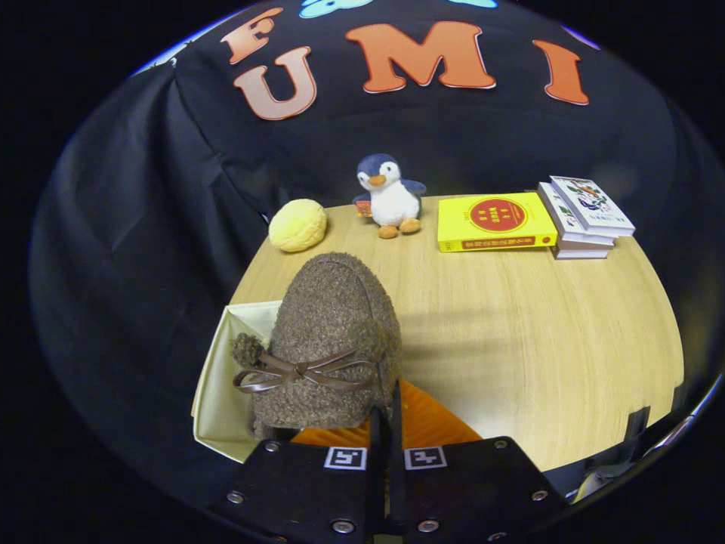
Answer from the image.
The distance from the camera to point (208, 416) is 25 cm.
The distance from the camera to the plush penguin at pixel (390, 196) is 56 cm.
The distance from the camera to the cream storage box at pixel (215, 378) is 30 cm.
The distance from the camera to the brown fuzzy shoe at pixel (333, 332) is 13 cm.
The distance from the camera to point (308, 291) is 15 cm.
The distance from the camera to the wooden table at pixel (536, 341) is 33 cm.
